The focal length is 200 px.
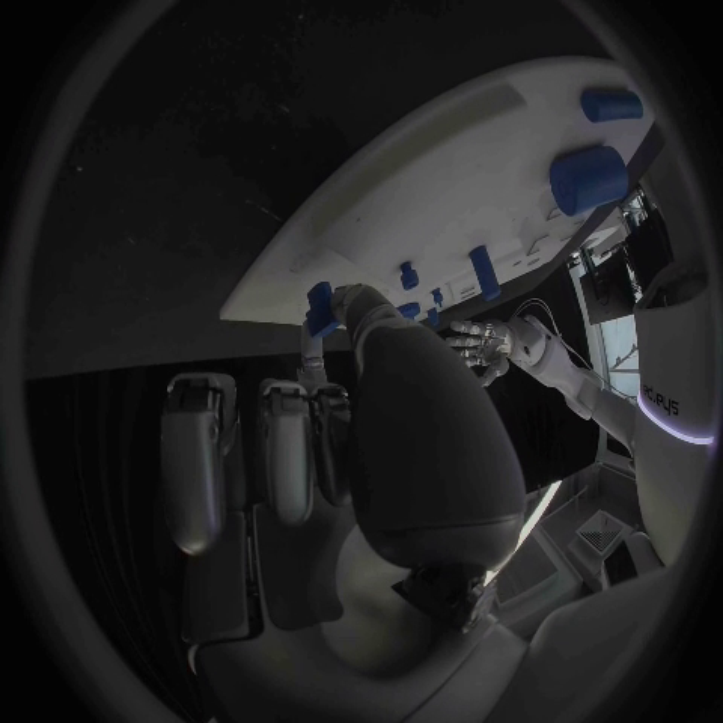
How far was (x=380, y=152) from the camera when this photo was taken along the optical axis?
2.76 inches

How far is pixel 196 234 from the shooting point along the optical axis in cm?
7.8

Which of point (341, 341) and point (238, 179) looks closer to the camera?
point (238, 179)

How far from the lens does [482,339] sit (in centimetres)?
42.2

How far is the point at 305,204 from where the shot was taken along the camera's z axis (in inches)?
3.60

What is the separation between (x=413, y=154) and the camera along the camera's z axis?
64 mm

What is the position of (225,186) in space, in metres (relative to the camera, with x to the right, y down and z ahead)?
(-0.059, -0.062, 0.066)

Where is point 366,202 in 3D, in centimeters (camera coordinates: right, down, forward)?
(0.4, -5.6, 8.0)

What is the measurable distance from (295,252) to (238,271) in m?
0.044

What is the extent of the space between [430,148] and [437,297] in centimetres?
22.6

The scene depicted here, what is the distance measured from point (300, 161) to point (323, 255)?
6.0 centimetres

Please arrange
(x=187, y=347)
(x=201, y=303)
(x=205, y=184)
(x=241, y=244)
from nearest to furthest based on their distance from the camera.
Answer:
(x=205, y=184) < (x=241, y=244) < (x=201, y=303) < (x=187, y=347)

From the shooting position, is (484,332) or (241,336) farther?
(484,332)

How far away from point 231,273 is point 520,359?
571 mm

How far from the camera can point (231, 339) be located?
0.681 ft

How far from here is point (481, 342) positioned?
0.424 metres

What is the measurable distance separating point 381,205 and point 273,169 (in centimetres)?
5.2

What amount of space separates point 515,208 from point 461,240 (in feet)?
0.219

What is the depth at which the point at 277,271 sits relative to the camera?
5.03 inches

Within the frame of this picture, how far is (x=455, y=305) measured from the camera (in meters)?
0.418

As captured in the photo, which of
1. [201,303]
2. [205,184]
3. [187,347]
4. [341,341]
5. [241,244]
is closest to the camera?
[205,184]

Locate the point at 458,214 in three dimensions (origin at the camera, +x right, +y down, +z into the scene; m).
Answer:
(0.062, -0.071, 0.101)

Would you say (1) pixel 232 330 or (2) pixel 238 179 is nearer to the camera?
(2) pixel 238 179
